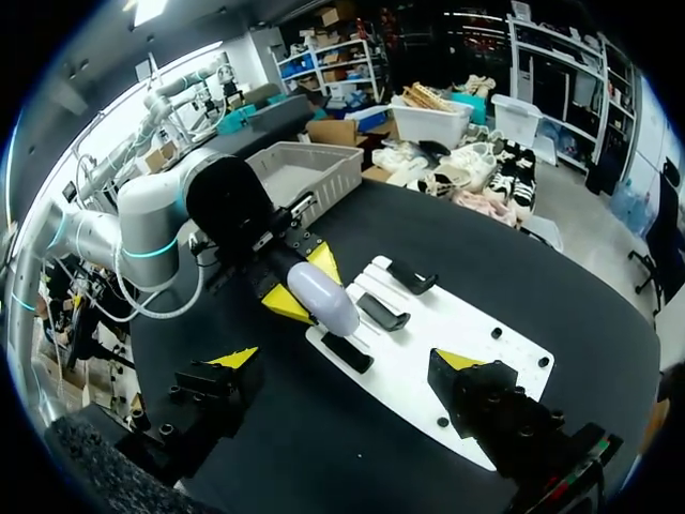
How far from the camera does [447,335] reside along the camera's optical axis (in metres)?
0.241

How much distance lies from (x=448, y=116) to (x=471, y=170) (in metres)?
0.343

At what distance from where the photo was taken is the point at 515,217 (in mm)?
539

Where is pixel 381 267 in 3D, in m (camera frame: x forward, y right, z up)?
(0.322, 0.049, 0.003)

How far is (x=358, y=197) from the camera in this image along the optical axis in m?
0.452

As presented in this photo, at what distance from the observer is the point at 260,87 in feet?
7.923

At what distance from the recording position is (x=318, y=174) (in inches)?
21.84

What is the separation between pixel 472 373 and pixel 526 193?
85.4 centimetres

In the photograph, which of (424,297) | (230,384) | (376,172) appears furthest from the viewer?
(376,172)

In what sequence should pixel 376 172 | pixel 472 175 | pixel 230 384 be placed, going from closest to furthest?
pixel 230 384 → pixel 472 175 → pixel 376 172

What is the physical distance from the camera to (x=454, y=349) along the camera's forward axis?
0.229m

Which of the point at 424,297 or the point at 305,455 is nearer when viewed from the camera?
the point at 305,455

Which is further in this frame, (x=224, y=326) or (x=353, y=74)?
(x=353, y=74)

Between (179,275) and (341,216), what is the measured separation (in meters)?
0.416

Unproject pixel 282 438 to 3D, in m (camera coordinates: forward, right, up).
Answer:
(0.210, -0.079, -0.206)

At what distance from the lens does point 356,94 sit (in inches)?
105.72

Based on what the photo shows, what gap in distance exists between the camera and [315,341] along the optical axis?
276mm

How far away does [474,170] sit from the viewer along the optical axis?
2.361 ft

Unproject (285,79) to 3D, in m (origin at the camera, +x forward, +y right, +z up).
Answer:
(3.399, -1.311, 4.007)

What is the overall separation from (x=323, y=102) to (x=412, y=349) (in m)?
3.979

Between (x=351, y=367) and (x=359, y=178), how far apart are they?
0.388 metres

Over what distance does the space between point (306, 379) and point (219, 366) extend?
207 millimetres
